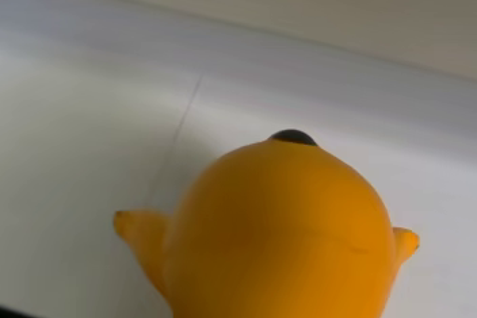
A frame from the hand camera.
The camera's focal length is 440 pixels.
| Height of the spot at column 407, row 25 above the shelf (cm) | 2.6 |
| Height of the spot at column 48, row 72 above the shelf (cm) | 0.0 |
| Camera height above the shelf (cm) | 19.3 |
